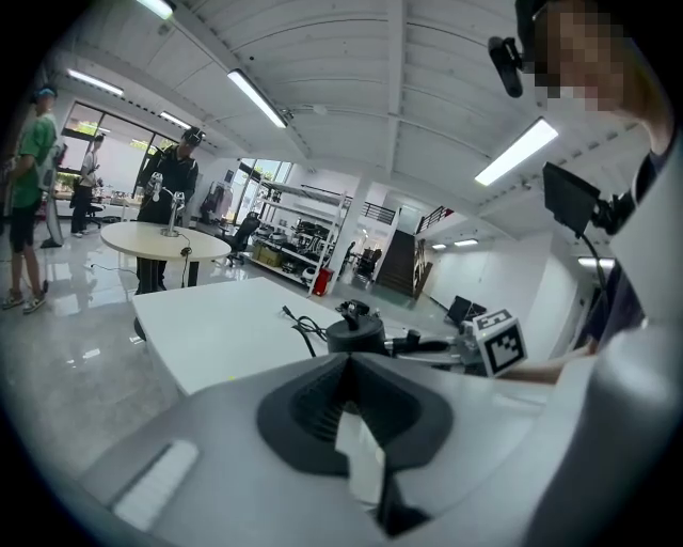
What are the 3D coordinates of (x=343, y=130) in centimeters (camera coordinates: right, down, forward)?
(-5.1, -233.8, 212.7)

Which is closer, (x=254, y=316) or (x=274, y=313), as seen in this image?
(x=254, y=316)

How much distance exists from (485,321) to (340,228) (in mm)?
3192

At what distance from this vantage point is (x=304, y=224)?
2877 mm

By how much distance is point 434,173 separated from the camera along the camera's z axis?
2400 millimetres

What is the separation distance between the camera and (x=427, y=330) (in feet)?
9.92

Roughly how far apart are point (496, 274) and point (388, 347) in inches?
177.79

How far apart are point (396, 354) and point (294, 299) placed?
1.807ft

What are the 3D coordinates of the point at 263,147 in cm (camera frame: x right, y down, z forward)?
(-215.6, -326.2, 327.8)

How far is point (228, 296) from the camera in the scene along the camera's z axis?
19.70 inches

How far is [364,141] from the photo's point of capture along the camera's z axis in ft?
7.46

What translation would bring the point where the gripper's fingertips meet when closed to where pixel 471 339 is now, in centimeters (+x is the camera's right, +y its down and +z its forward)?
(17.7, 4.4, 8.4)

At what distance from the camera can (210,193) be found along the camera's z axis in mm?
4048

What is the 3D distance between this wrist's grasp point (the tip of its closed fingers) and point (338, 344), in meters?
0.13

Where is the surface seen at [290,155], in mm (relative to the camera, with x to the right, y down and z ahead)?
(-1332, -2845, 3255)

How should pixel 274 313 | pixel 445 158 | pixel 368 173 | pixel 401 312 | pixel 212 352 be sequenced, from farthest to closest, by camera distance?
pixel 401 312
pixel 368 173
pixel 445 158
pixel 274 313
pixel 212 352

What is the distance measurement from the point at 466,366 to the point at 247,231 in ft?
10.81

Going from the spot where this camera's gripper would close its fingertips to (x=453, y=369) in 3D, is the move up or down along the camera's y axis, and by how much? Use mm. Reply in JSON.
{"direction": "down", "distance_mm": 81}

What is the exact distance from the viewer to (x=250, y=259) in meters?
3.16

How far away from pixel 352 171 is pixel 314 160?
956 millimetres

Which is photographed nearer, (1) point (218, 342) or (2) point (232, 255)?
(1) point (218, 342)

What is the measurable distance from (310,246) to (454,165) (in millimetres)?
2733

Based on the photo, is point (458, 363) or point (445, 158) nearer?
point (458, 363)

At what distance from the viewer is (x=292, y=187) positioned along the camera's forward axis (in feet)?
9.33

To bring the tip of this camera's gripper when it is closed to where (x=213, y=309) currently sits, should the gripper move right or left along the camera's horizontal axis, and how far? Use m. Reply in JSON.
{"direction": "left", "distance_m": 0.406}

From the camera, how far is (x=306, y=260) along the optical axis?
2.87 meters

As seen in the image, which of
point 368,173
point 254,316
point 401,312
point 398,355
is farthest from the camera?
point 401,312
